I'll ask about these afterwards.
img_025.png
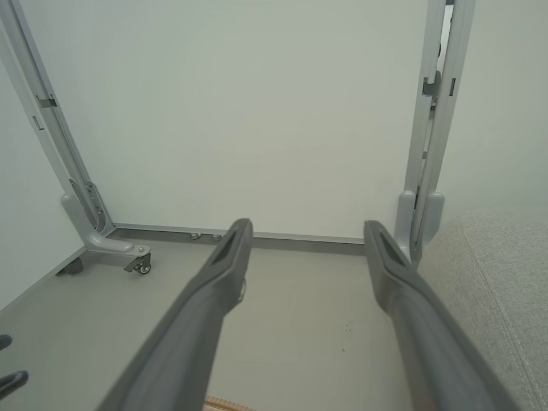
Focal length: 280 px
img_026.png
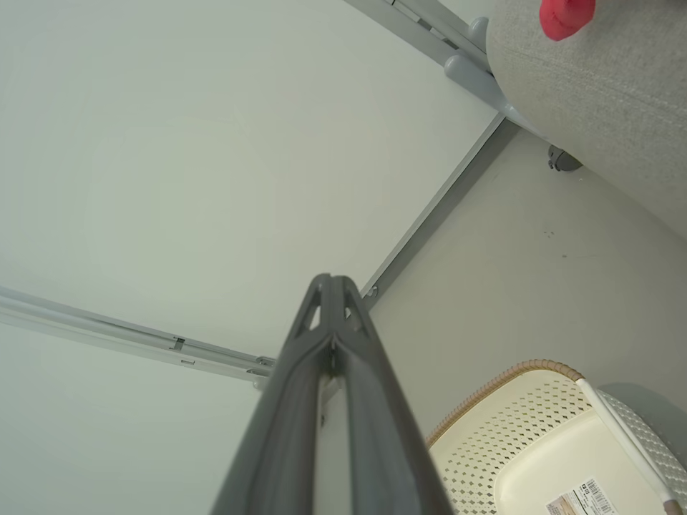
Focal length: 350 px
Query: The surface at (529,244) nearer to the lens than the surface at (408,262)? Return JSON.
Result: {"answer": true}
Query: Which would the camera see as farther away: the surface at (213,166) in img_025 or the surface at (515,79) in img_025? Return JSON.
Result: {"answer": "surface at (213,166) in img_025"}
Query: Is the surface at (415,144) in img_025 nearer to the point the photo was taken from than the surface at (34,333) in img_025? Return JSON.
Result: {"answer": true}
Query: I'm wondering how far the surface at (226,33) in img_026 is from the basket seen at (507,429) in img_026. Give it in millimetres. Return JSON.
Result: {"answer_mm": 768}
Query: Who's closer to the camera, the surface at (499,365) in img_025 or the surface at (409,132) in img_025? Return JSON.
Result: {"answer": "surface at (499,365) in img_025"}
